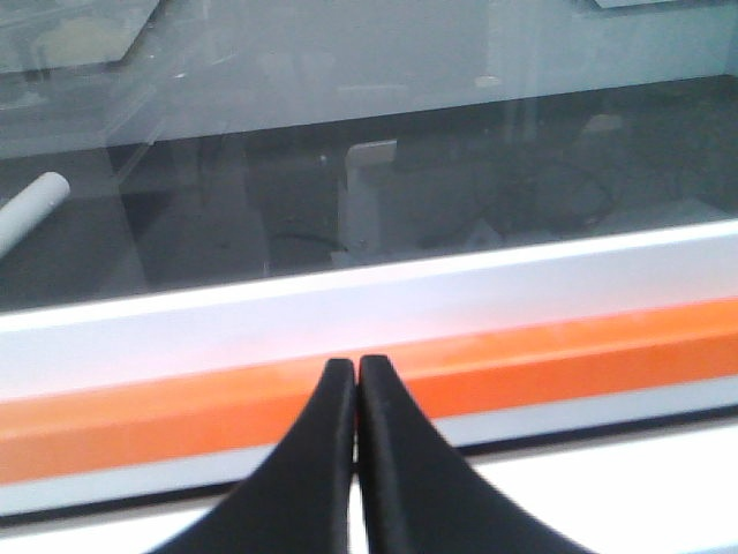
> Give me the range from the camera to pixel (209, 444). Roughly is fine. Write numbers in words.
Twenty-three centimetres.
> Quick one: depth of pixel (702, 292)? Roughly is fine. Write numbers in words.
Twenty-five centimetres.
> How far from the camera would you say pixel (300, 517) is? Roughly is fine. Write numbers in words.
Six centimetres.
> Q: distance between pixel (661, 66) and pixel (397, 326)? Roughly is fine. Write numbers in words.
Ninety-four centimetres.
